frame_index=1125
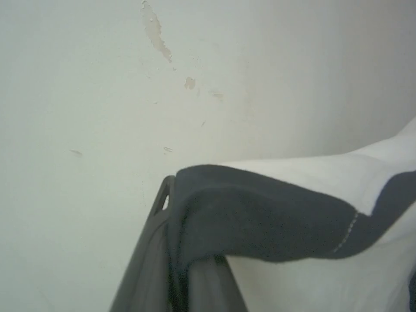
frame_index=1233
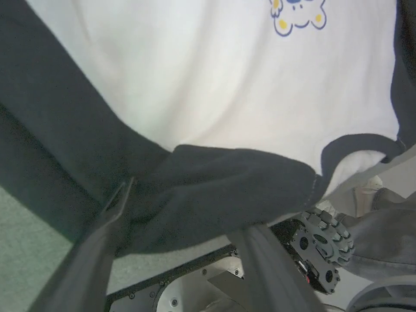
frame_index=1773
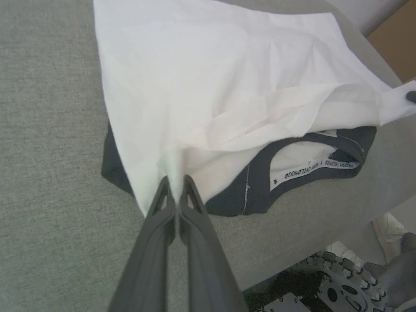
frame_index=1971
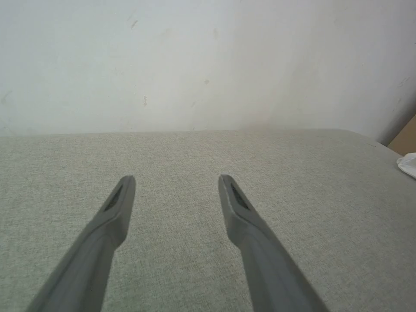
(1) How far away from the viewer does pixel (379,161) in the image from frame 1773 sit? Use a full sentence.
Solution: In camera coordinates, pixel (379,161) in the image from frame 1773 has a depth of 31.1 cm.
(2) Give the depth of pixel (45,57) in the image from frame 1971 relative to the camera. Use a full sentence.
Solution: Pixel (45,57) in the image from frame 1971 appears at a camera distance of 28.7 cm.
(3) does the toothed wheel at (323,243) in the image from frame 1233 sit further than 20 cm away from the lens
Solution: yes
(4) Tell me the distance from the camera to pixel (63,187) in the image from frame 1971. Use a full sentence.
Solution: Pixel (63,187) in the image from frame 1971 appears at a camera distance of 18.1 cm.
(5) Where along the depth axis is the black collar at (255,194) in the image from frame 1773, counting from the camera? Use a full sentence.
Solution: From where the picture was taken, the black collar at (255,194) in the image from frame 1773 is about 17.8 cm away.
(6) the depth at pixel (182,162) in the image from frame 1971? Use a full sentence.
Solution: Pixel (182,162) in the image from frame 1971 sits 25.6 cm from the camera.
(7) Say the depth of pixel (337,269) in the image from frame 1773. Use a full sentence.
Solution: From where the picture was taken, pixel (337,269) in the image from frame 1773 is about 42.4 cm away.
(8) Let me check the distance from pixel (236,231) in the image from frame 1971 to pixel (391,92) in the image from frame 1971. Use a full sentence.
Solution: The distance of pixel (236,231) in the image from frame 1971 from pixel (391,92) in the image from frame 1971 is about 97.7 cm.
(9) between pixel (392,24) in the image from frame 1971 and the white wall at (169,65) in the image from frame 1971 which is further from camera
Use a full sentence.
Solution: Of pixel (392,24) in the image from frame 1971 and the white wall at (169,65) in the image from frame 1971, the one farther from the camera is pixel (392,24) in the image from frame 1971.
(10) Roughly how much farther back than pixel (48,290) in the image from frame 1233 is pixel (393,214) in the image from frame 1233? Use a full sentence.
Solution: Taking pixel (48,290) in the image from frame 1233 as the reference, pixel (393,214) in the image from frame 1233 is farther away by 47.8 cm.
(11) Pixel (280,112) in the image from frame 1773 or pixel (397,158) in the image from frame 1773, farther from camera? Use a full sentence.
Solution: Given pixel (280,112) in the image from frame 1773 and pixel (397,158) in the image from frame 1773, the farther one from the lens is pixel (397,158) in the image from frame 1773.
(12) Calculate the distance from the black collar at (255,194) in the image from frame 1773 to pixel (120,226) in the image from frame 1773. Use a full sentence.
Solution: Measured in 3D, the distance from the black collar at (255,194) in the image from frame 1773 to pixel (120,226) in the image from frame 1773 is 10.5 cm.
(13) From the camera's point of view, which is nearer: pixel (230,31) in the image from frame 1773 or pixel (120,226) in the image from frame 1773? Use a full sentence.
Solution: For pixel (230,31) in the image from frame 1773 versus pixel (120,226) in the image from frame 1773, closer to the camera is pixel (120,226) in the image from frame 1773.
